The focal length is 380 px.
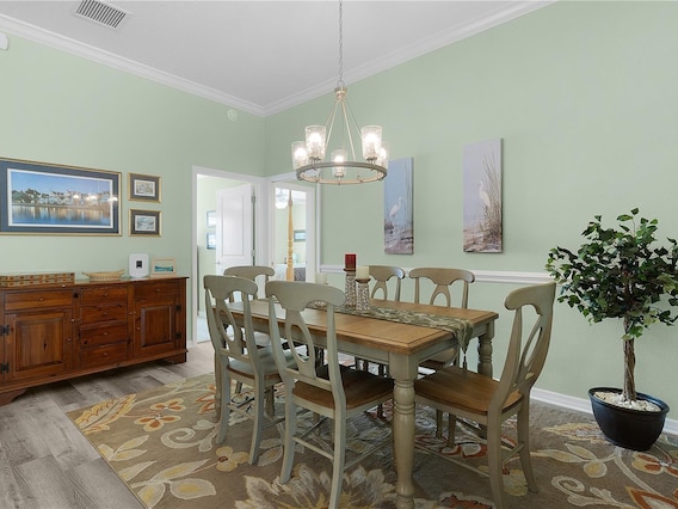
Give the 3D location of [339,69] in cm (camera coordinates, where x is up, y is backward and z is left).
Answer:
(198, -411, 0)

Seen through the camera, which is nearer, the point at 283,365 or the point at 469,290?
the point at 283,365

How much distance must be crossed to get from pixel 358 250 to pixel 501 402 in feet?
9.03

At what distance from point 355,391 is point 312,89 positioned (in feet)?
12.3

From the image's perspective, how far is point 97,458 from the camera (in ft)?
7.01

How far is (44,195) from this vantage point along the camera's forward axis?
11.1 feet

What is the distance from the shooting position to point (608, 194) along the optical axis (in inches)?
109

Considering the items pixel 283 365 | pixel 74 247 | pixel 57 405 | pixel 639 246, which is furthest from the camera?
pixel 74 247

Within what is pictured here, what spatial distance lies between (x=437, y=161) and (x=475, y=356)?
1.79m

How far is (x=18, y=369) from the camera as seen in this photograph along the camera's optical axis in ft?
9.47

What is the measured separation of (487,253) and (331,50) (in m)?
2.42

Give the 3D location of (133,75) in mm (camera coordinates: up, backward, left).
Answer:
(1871, -3939, 2162)

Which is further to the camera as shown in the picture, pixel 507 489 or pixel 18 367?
pixel 18 367

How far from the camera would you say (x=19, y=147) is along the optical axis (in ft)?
10.7

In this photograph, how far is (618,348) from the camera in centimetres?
272

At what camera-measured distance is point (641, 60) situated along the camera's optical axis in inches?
103

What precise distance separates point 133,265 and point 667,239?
14.4 feet

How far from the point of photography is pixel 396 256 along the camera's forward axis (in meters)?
3.90

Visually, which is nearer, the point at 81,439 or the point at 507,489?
the point at 507,489

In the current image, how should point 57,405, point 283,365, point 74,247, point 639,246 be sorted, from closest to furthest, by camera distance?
point 283,365
point 639,246
point 57,405
point 74,247

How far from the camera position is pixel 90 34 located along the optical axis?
3368 millimetres

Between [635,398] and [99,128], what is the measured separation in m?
4.90

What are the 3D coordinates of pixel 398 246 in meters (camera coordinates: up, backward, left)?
(0.08, -3.84, -0.59)
